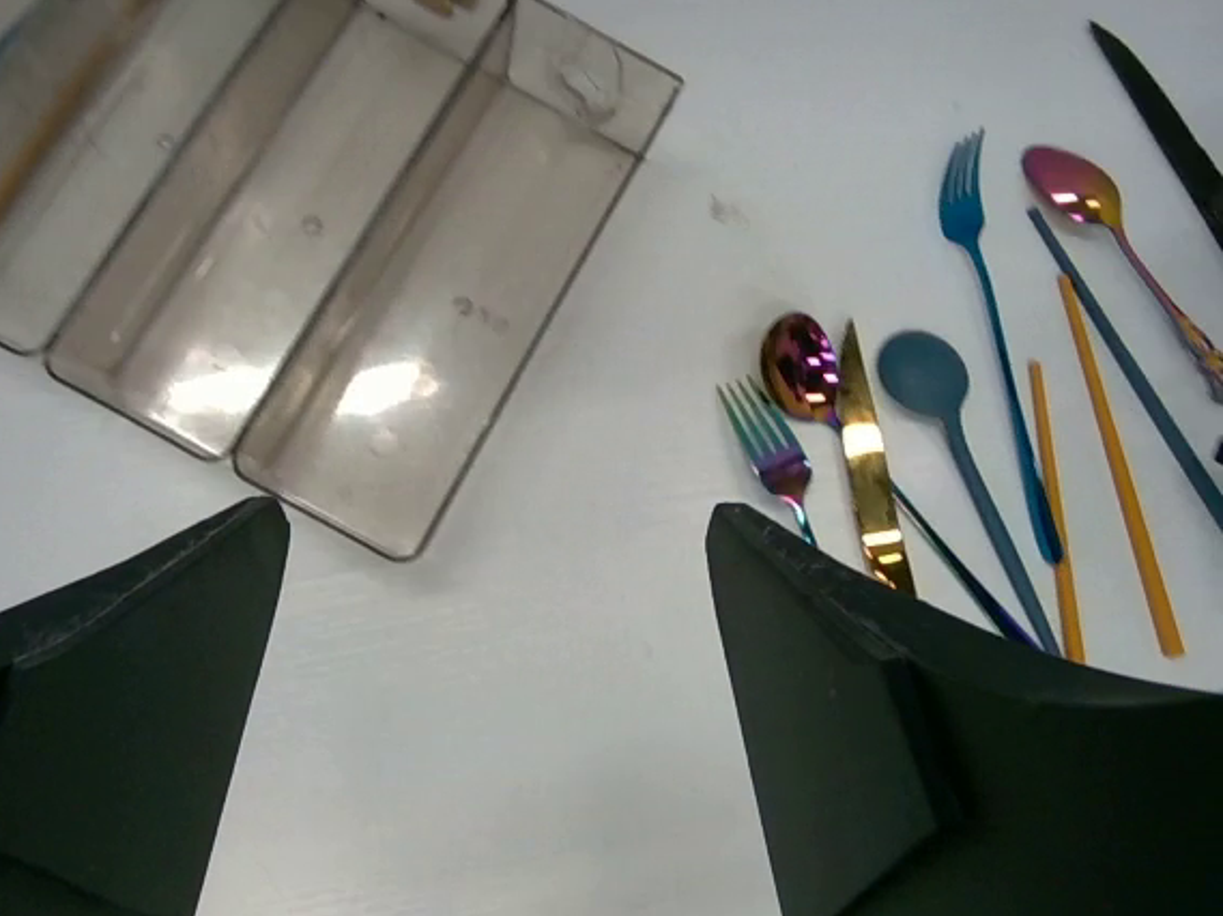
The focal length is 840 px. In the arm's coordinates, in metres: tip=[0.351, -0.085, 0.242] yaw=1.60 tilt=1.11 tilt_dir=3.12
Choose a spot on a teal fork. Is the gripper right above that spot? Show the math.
Teal fork: at (772, 446)
Going straight down, the gripper lands at: (457, 573)
Offset right in the image ≈ 0.138 m
Offset up in the image ≈ 0.057 m
Image right, in the arm's axes = (cos(yaw), sin(yaw)) = (cos(1.60), sin(1.60)) = (-0.029, 1.000)
Image up, in the arm's axes = (-sin(yaw), cos(yaw)) = (-1.000, -0.029)
Move = offset right · image right + offset up · image up = 0.138 · (-0.029, 1.000) + 0.057 · (-1.000, -0.029) = (-0.061, 0.136) m
Goal = tip + move = (0.351, -0.085) + (-0.061, 0.136) = (0.290, 0.051) m
Length of the move = √((-0.061)² + 0.136²) = 0.149 m
Lined up (within 0.02 m)? 0.149 ≥ 0.02, so no
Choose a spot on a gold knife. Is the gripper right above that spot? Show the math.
Gold knife: at (862, 441)
Going straight down, the gripper lands at: (457, 573)
Offset right in the image ≈ 0.184 m
Offset up in the image ≈ 0.062 m
Image right, in the arm's axes = (cos(yaw), sin(yaw)) = (cos(1.60), sin(1.60)) = (-0.029, 1.000)
Image up, in the arm's axes = (-sin(yaw), cos(yaw)) = (-1.000, -0.029)
Move = offset right · image right + offset up · image up = 0.184 · (-0.029, 1.000) + 0.062 · (-1.000, -0.029) = (-0.067, 0.182) m
Goal = tip + move = (0.351, -0.085) + (-0.067, 0.182) = (0.284, 0.097) m
Length of the move = √((-0.067)² + 0.182²) = 0.194 m
Lined up (within 0.02 m)? 0.194 ≥ 0.02, so no
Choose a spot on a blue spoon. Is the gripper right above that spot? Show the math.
Blue spoon: at (925, 375)
Going straight down, the gripper lands at: (457, 573)
Offset right in the image ≈ 0.214 m
Offset up in the image ≈ 0.093 m
Image right, in the arm's axes = (cos(yaw), sin(yaw)) = (cos(1.60), sin(1.60)) = (-0.029, 1.000)
Image up, in the arm's axes = (-sin(yaw), cos(yaw)) = (-1.000, -0.029)
Move = offset right · image right + offset up · image up = 0.214 · (-0.029, 1.000) + 0.093 · (-1.000, -0.029) = (-0.099, 0.211) m
Goal = tip + move = (0.351, -0.085) + (-0.099, 0.211) = (0.252, 0.126) m
Length of the move = √((-0.099)² + 0.211²) = 0.233 m
Lined up (within 0.02 m)? 0.233 ≥ 0.02, so no
